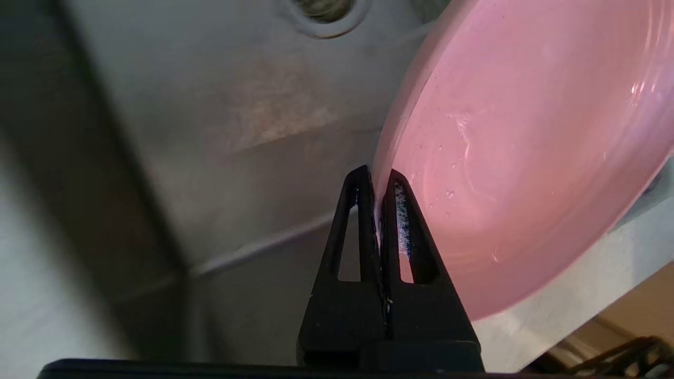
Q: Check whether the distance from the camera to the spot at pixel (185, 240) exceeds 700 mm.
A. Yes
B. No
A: B
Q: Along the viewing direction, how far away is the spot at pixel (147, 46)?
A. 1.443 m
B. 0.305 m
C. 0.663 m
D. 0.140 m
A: B
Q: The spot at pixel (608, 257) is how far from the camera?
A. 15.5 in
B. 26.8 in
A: A
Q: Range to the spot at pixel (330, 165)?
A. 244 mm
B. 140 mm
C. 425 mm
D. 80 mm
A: C
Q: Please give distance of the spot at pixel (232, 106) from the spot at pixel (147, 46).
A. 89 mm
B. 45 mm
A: A
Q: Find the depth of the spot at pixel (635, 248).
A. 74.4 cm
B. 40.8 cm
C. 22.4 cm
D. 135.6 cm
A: B
